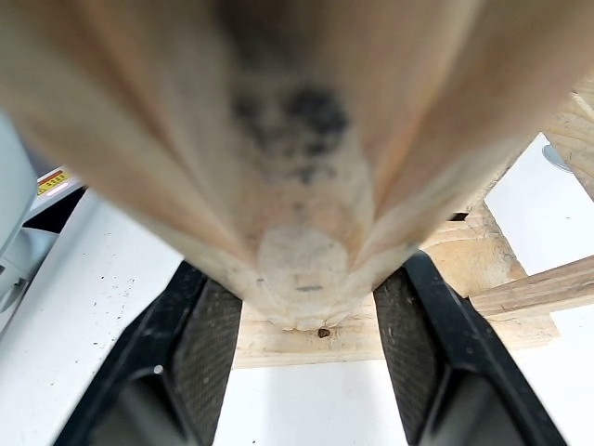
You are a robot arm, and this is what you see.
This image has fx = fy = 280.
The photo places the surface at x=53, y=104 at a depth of 3.9cm.
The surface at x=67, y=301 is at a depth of 20.8cm.
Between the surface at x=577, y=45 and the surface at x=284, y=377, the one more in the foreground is the surface at x=577, y=45.
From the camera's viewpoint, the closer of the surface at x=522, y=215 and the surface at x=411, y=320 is the surface at x=411, y=320.
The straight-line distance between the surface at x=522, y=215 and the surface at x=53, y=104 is 37.4cm.
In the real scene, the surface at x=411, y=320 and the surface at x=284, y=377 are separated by 15.6cm, point to point.
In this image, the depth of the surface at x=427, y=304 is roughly 6.1cm.
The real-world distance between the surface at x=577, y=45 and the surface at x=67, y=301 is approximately 28.3cm.
